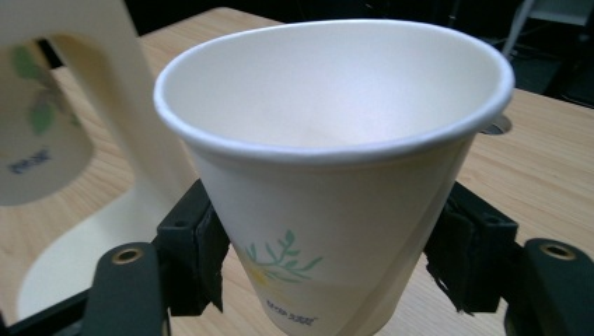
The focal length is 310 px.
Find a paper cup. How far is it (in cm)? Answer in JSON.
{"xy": [328, 114], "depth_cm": 9.6}
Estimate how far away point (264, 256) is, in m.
0.064
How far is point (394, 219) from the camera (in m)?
0.053
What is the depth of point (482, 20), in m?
1.723
